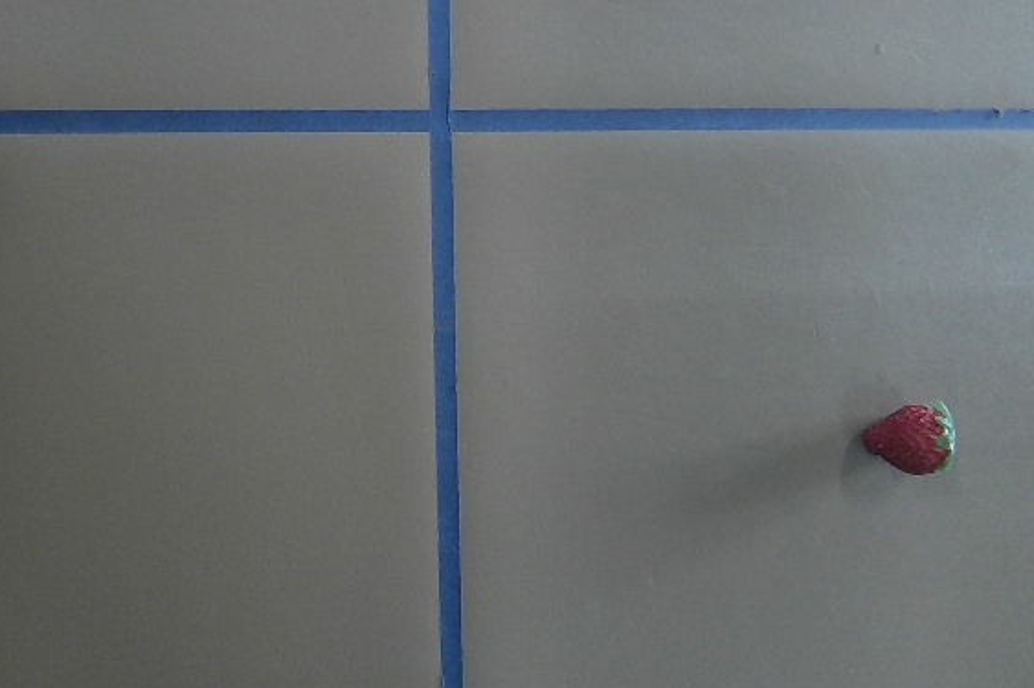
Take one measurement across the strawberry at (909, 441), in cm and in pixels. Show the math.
Actual size ≈ 3.0 cm
Edge pixels: (905, 406), (914, 473)
Size in pixels = sqrt((914 - 905)^2 + (473 - 406)^2) = 68 px
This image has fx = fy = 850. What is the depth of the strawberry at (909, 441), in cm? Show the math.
Depth = focal length * actual size / size in pixels = 850 * 3.0 / 68 = 37.5 cm
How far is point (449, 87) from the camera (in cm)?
38.2
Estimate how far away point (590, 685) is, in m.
0.392
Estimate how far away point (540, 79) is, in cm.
38.6
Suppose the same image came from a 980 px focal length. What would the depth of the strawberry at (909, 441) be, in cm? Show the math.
Depth = focal length * actual size / size in pixels = 980 * 3.0 / 68 = 43.2 cm
